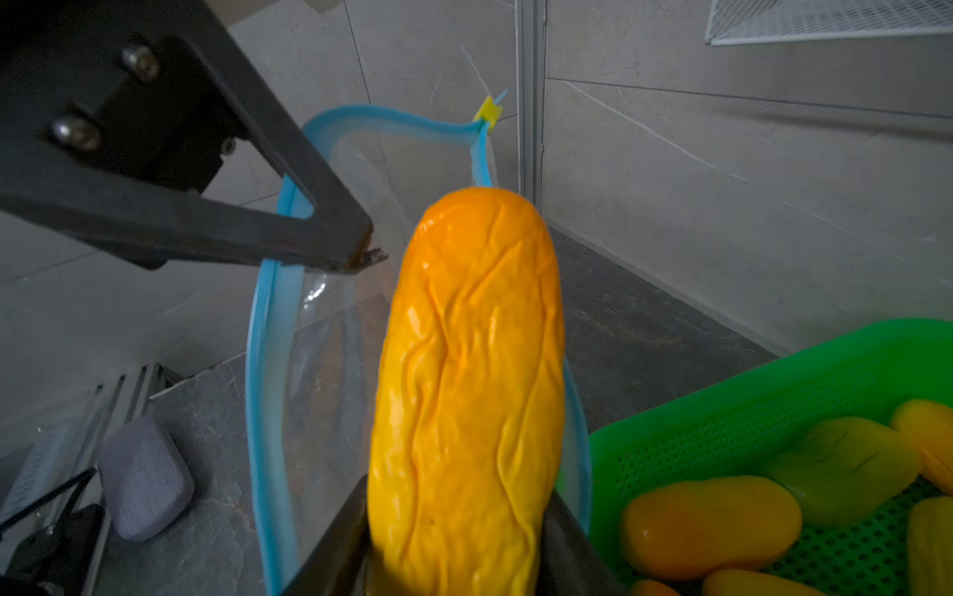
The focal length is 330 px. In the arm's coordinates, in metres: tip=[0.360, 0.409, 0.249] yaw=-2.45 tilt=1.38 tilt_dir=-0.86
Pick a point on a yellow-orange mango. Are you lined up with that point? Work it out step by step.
Yellow-orange mango: at (469, 387)
Going straight down, the gripper lands at: (462, 488)
Error right in the image ≈ 0.006 m
Error up in the image ≈ 0.000 m
Image right, in the arm's axes = (cos(yaw), sin(yaw)) = (cos(-2.45), sin(-2.45)) = (-0.770, -0.638)
Image up, in the arm's axes = (-sin(yaw), cos(yaw)) = (0.638, -0.770)
Move = error right × image right + error up × image up = 0.006 × (-0.770, -0.638) + 0.000 × (0.638, -0.770) = (-0.005, -0.004) m
Goal = tip + move = (0.360, 0.409) + (-0.005, -0.004) = (0.355, 0.405) m
Distance to move = √((-0.005)² + (-0.004)²) = 0.006 m
Lined up (within 0.02 m)? 0.006 < 0.02, so yes
